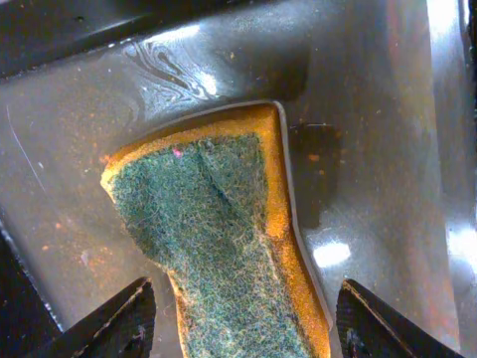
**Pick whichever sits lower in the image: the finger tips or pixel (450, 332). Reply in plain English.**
In the image, pixel (450, 332) appears lower than the finger tips.

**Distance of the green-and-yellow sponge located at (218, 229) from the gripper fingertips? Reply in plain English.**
Measured at the fingertips, my distance to the green-and-yellow sponge located at (218, 229) is 0.022 m.

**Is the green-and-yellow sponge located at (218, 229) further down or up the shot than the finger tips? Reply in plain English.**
The green-and-yellow sponge located at (218, 229) is further up in the shot.

